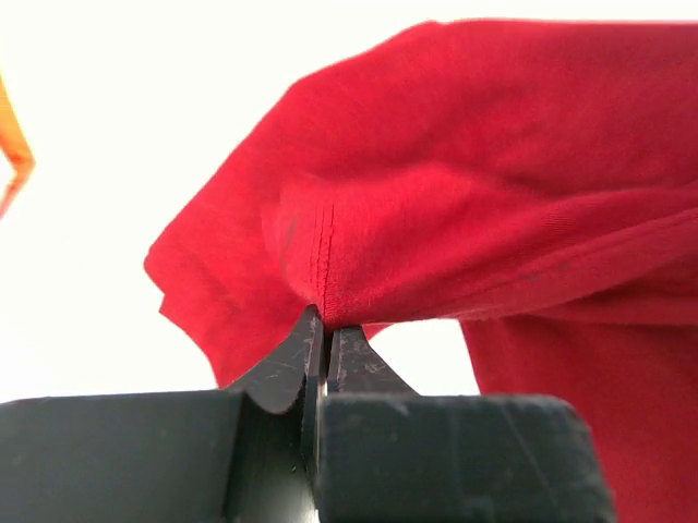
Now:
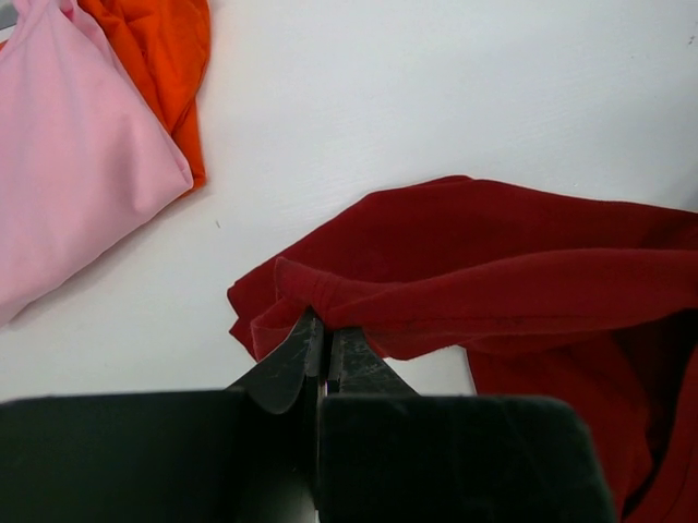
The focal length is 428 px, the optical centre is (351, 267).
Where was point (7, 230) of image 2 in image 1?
out of view
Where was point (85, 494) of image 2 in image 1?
on the gripper
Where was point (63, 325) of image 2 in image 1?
out of view
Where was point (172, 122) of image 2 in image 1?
out of view
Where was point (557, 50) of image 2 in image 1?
out of view
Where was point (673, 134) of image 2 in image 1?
out of view
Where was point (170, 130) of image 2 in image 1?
out of view
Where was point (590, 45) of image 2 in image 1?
out of view
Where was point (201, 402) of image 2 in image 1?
on the gripper
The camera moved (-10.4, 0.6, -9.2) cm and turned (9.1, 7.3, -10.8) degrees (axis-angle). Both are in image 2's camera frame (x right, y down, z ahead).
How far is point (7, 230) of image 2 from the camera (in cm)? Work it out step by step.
In image 1: out of view, so can't triangulate
Depth ≈ 32.9 cm
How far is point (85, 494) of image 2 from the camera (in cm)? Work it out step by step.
In image 1: it moves with the camera, so can't triangulate
Depth ≈ 3.0 cm
